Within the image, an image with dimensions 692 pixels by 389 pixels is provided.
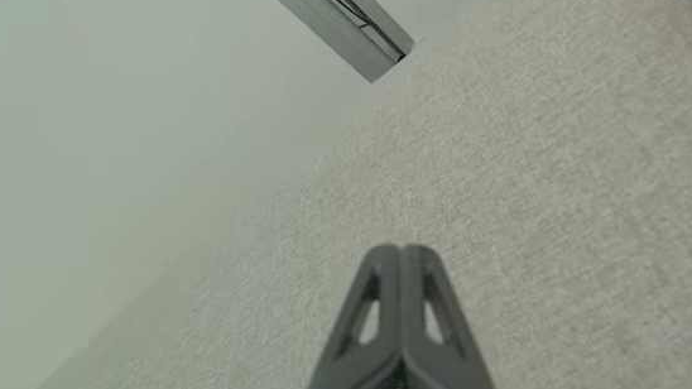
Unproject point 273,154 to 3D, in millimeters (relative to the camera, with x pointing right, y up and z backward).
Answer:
(-88, 49, -776)

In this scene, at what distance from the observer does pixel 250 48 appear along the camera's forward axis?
70.7 cm

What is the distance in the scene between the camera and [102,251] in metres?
0.864

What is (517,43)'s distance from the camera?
28.4cm

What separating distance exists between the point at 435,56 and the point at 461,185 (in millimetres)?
138

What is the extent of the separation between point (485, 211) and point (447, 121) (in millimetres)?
75

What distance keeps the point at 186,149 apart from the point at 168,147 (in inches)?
0.81

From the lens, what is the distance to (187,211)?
82.6 cm

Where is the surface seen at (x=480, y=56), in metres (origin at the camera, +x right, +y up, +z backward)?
(0.067, 0.069, -0.306)

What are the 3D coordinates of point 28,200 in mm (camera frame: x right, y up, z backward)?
(-398, -8, -820)

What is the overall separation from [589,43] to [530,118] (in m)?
0.038

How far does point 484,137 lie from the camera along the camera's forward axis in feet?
0.831

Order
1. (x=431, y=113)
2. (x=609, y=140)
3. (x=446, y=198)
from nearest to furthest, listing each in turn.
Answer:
(x=609, y=140), (x=446, y=198), (x=431, y=113)

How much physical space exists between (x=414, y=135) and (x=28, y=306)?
80.9 centimetres

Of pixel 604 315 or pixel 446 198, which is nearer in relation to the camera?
pixel 604 315

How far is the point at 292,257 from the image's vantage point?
1.058 feet

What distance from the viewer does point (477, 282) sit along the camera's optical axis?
203 mm

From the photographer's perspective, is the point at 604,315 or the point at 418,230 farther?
the point at 418,230

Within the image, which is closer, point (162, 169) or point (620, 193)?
point (620, 193)

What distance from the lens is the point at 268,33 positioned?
2.295 ft

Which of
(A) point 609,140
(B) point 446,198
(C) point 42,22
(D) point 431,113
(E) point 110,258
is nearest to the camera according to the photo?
(A) point 609,140

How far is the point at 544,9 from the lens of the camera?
286 millimetres

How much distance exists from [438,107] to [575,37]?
7.5cm
